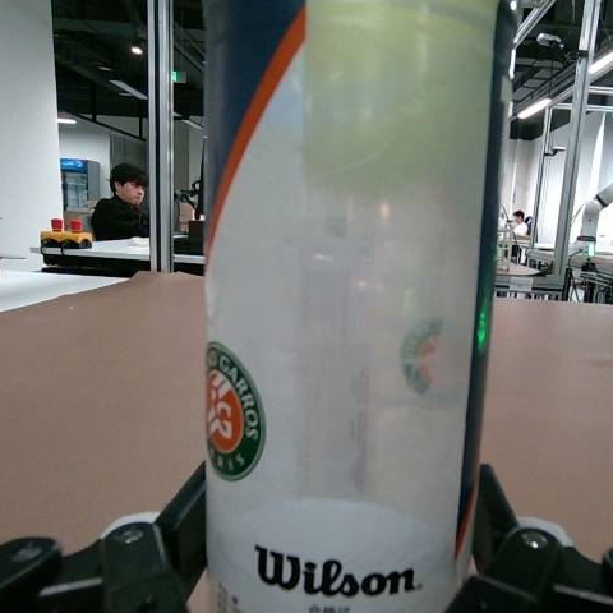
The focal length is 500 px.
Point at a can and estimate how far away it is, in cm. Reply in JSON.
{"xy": [350, 321], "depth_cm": 9.2}
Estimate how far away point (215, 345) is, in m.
0.106
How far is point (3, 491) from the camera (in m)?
0.279
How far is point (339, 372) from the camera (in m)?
0.094
